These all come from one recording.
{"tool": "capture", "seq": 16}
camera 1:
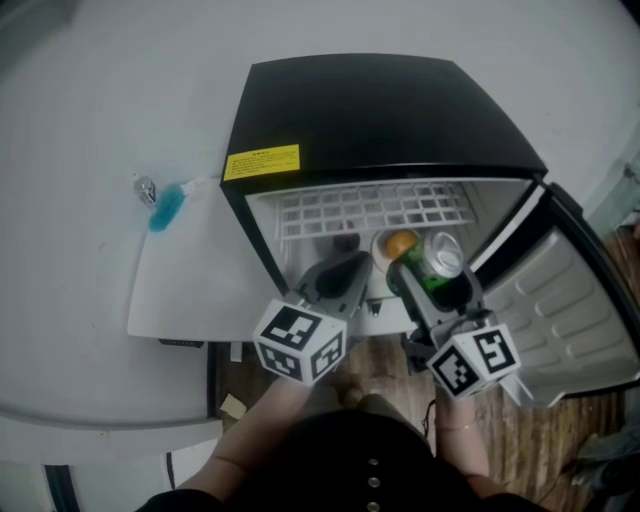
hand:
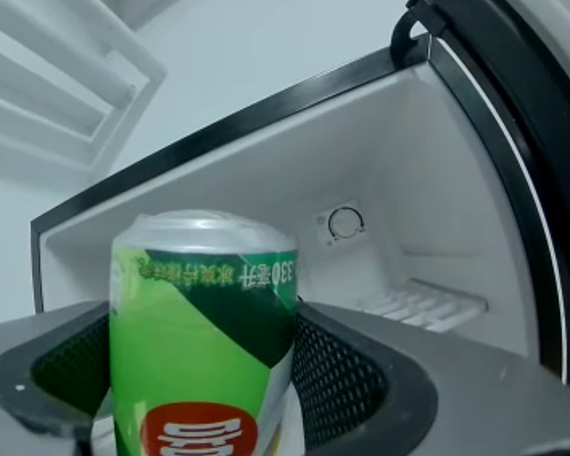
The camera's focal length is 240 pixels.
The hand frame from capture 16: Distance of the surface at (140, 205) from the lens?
about 6.9 inches
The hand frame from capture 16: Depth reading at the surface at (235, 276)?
about 2.5 inches
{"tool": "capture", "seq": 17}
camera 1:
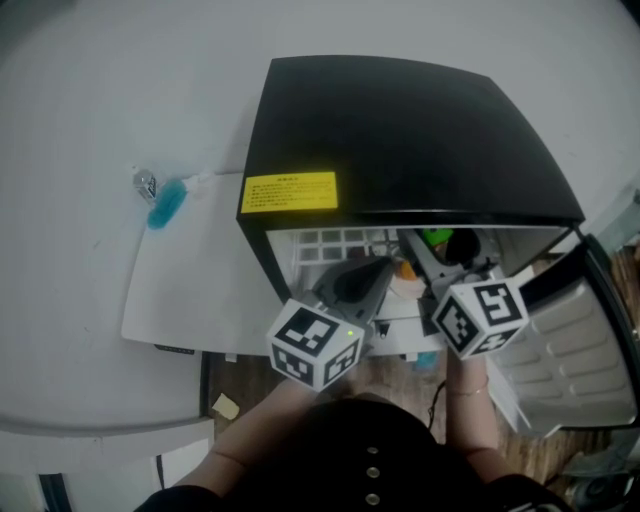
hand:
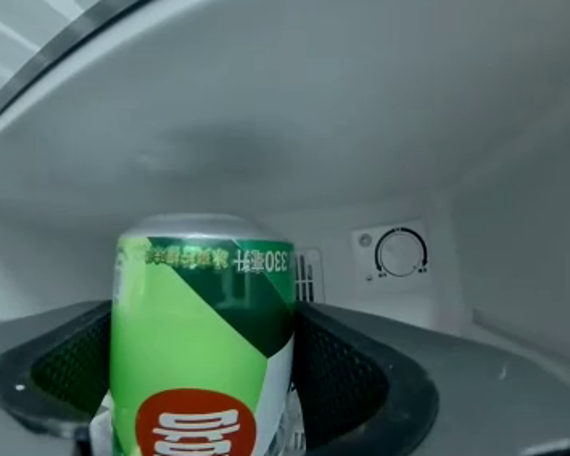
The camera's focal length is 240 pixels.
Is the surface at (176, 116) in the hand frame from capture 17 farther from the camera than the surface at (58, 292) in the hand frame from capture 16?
nope
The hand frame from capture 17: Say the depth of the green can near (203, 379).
about 2.3 inches
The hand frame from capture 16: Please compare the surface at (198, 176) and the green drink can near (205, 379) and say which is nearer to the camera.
the green drink can near (205, 379)
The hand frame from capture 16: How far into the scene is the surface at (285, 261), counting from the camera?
about 3.0 inches
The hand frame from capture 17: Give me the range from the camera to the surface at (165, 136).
about 2.8 inches
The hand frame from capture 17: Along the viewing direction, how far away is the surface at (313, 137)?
about 3.5 inches
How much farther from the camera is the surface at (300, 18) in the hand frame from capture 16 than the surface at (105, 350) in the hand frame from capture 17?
24.5 inches
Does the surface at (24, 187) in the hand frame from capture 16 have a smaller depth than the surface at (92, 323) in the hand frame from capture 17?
nope
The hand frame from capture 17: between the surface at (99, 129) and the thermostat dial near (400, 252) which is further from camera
the thermostat dial near (400, 252)
